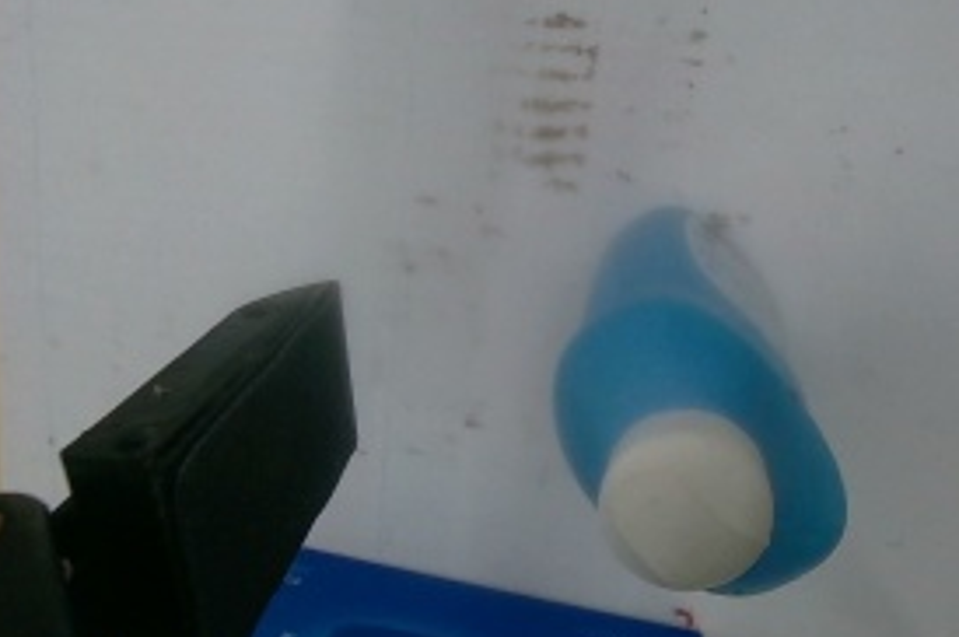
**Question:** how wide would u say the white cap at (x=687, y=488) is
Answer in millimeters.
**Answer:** around 31mm

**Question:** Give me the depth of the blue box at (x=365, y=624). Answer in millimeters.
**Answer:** around 327mm

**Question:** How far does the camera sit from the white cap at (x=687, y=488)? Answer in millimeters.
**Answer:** around 135mm

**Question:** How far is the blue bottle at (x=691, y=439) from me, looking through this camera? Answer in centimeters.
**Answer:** around 14.1cm

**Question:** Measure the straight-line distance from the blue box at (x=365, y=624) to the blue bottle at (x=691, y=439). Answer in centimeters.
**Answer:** around 25.1cm

